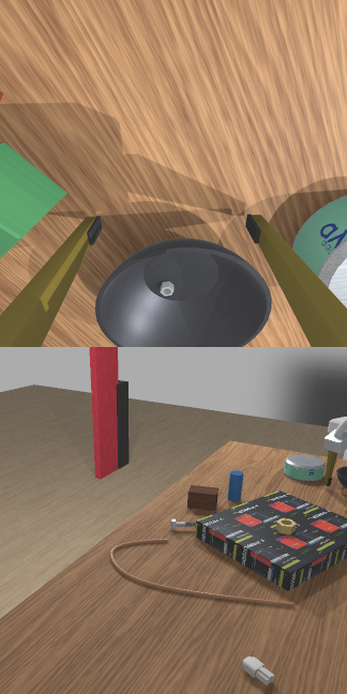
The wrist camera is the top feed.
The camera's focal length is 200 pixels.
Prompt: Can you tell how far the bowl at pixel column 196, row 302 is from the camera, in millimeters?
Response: 165mm

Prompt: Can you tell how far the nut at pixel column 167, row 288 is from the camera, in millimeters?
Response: 153mm

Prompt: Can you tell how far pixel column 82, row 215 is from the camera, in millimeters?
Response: 137mm

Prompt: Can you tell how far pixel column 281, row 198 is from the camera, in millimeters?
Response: 135mm

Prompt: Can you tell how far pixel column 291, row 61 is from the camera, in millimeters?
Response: 103mm

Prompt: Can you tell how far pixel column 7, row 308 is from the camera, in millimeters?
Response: 70mm

